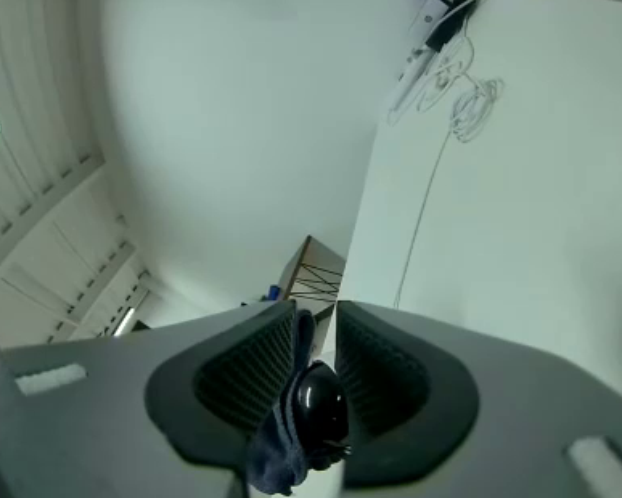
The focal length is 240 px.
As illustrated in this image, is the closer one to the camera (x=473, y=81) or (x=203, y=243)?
(x=473, y=81)

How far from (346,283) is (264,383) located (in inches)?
16.75

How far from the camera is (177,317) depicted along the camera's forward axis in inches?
170.18

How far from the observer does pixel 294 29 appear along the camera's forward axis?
669mm

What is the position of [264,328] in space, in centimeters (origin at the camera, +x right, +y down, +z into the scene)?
(-1.7, 3.0, 9.3)

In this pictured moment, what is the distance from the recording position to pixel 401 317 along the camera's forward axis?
91 mm

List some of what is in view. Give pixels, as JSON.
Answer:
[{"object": "cloth", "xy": [275, 453]}]

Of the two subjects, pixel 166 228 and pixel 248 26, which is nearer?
pixel 248 26

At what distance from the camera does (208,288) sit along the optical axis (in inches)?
127.22

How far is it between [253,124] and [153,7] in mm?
784

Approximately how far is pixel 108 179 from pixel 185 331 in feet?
9.33

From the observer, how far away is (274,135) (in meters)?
1.09

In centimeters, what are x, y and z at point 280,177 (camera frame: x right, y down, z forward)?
(-17.4, -39.2, 130.2)

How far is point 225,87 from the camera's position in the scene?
94.4cm

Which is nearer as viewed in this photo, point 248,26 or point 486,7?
point 486,7

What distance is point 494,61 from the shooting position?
0.23 metres

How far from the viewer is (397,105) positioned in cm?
65.9

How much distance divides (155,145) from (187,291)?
9.482 feet
